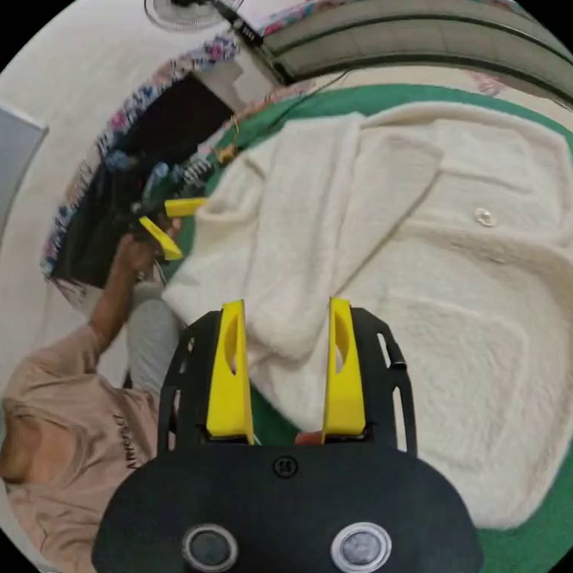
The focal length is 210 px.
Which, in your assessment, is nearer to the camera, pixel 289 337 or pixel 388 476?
pixel 388 476

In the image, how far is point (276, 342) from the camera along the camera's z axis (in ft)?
0.738

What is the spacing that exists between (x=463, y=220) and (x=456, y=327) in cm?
13.1

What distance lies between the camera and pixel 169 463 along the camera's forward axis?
39 millimetres

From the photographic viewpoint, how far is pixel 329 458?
0.137 feet

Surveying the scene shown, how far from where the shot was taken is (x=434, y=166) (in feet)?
0.762

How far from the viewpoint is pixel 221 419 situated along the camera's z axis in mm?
59

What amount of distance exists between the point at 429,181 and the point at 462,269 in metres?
0.138

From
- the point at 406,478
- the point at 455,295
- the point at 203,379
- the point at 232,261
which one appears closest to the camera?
the point at 406,478

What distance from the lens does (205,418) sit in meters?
0.059

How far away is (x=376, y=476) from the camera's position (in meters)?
0.036

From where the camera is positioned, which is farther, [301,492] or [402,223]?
[402,223]

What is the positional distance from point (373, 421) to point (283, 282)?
260mm

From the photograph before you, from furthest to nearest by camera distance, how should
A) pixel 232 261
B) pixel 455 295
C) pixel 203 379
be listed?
pixel 232 261
pixel 455 295
pixel 203 379

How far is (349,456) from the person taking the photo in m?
0.042

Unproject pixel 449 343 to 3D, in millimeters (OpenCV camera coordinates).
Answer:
(166, 54, 169)

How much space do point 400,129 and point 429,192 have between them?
0.507 ft

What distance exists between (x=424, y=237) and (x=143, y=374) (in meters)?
0.654

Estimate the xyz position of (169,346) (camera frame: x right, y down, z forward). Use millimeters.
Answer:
(-309, 153, 491)

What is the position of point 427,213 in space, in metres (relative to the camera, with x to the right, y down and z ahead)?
(0.179, -0.097, 0.225)

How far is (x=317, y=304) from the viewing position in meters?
0.261

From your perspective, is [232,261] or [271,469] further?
[232,261]

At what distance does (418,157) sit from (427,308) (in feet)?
0.765
